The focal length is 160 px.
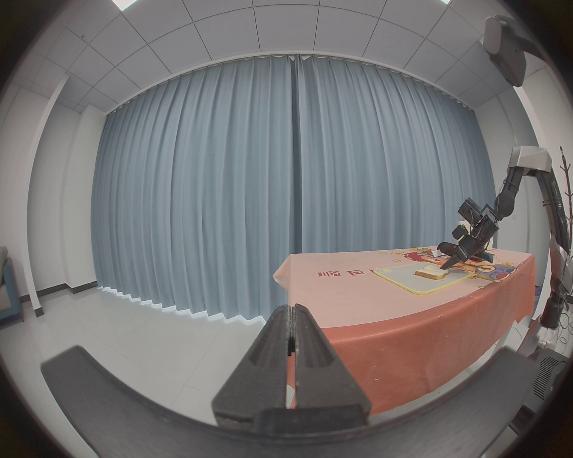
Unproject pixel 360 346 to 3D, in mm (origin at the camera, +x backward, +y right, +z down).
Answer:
(-163, 98, 156)

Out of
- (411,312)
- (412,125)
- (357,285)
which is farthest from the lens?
(412,125)

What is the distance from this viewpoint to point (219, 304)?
1.38 metres

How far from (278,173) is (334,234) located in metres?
0.67

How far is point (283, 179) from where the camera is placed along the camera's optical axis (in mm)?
1217

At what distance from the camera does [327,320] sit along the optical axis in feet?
0.71

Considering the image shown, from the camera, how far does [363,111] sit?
46.95 inches

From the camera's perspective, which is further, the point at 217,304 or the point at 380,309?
the point at 217,304

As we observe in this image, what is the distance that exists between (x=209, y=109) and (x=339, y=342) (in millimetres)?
1873

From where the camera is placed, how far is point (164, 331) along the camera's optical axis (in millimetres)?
969

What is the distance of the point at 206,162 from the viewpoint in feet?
4.12

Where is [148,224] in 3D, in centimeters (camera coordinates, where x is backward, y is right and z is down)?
(-128.3, -142.6, -4.2)

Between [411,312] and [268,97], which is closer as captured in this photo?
[411,312]

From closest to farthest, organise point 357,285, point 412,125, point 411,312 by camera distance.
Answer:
point 411,312
point 357,285
point 412,125

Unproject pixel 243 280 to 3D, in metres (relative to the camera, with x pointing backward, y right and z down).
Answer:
(-1.305, -0.379, 0.460)

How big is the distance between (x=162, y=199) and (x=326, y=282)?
5.409 feet

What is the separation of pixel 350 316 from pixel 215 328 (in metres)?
1.43

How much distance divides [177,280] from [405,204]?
231.4 centimetres

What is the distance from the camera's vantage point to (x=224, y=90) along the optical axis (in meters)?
1.21

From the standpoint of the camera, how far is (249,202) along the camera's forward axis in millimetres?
1268

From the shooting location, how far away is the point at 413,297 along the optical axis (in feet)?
0.80

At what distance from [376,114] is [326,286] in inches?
67.73

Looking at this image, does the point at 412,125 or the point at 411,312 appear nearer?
the point at 411,312
